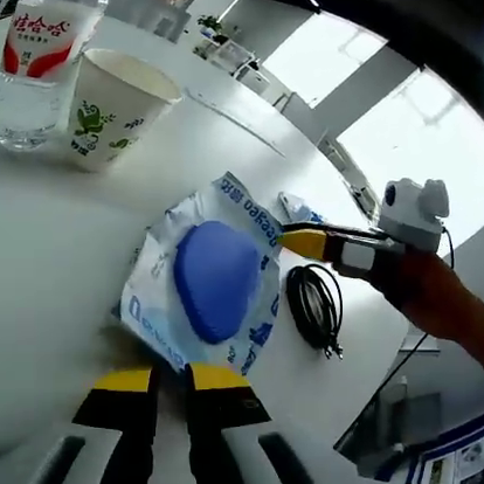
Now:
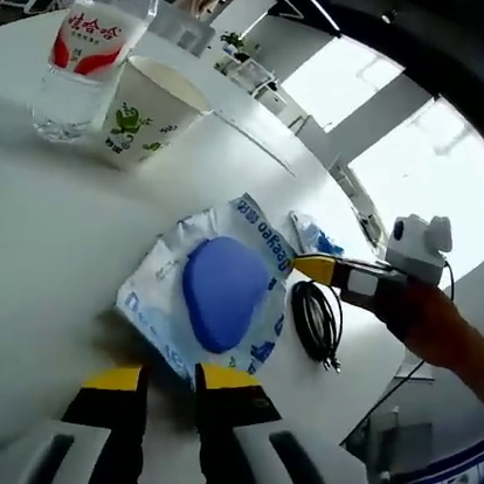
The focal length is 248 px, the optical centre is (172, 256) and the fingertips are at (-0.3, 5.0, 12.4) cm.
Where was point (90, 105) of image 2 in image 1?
[53, 108]
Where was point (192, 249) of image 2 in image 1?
[180, 239]
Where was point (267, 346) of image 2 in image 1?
[265, 328]
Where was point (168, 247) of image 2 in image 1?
[157, 239]
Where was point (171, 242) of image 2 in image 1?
[159, 234]
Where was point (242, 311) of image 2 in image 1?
[237, 298]
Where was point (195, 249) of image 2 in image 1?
[184, 238]
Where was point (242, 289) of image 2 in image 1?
[235, 274]
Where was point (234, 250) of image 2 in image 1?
[223, 235]
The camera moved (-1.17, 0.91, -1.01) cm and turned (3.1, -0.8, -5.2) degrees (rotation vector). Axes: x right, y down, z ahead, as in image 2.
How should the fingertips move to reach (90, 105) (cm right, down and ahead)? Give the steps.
In image 1: (53, 108)
Lens distortion: too large to triangulate
Estimated depth ≈ 14.4 cm
Right of the camera ≈ -5.8 cm
Down from the camera ≈ -10.7 cm
Offset = (right, down, depth) − fingertips = (-5.8, -10.7, 14.4) − (-0.3, 5.0, 12.4) = (-5.5, -15.7, 2.0) cm
Would the fingertips close on that exact spot? no
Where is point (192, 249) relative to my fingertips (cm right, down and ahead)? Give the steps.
In image 1: (180, 239)
Lens distortion: small
Without the rotation = (180, 239) rotated by (-3.1, 0.8, 5.2) degrees = (184, 253)
Parallax in x = 184 − 192 = -8 px, too small to triangulate
Estimated depth ≈ 17.7 cm
Right of the camera = (x − centre x) × depth ÷ focal length = (192 − 172) × 17.7 ÷ 248 = 1.4 cm
Down from the camera = (y − centre y) × depth ÷ focal length = (249 − 256) × 17.7 ÷ 248 = -0.5 cm
Offset = (right, down, depth) − fingertips = (1.4, -0.5, 17.7) − (-0.3, 5.0, 12.4) = (1.7, -5.5, 5.3) cm
Would the fingertips close on that exact spot? no
